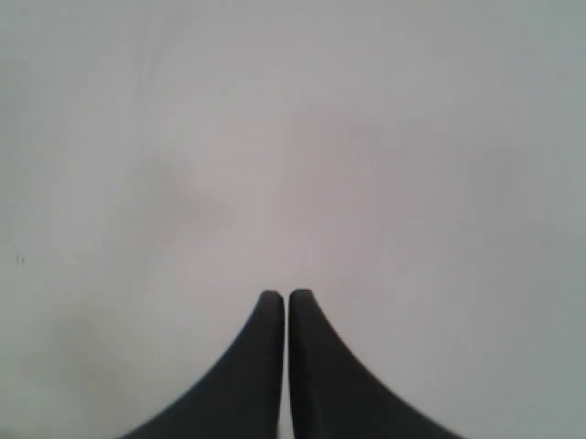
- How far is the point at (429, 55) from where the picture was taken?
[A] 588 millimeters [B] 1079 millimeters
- [A] 588 millimeters
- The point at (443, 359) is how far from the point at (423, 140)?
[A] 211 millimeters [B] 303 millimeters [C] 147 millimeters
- [B] 303 millimeters
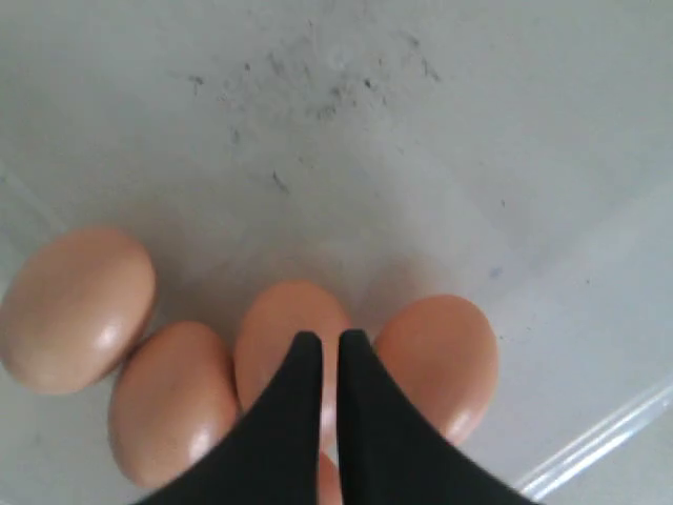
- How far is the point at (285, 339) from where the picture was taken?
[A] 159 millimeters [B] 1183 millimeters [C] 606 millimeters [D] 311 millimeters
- [A] 159 millimeters
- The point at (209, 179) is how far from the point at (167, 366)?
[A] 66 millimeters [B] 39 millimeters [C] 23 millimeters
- [A] 66 millimeters
